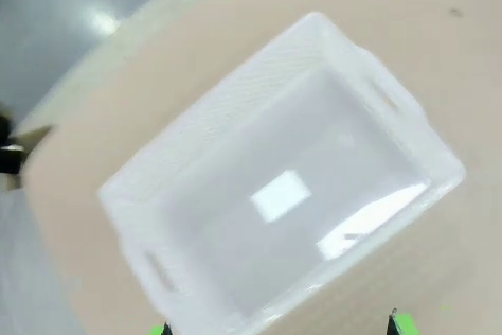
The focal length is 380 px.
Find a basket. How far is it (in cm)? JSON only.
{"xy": [250, 69], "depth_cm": 35.1}
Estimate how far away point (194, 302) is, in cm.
39.5
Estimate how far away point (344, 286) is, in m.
0.381
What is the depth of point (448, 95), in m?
0.368
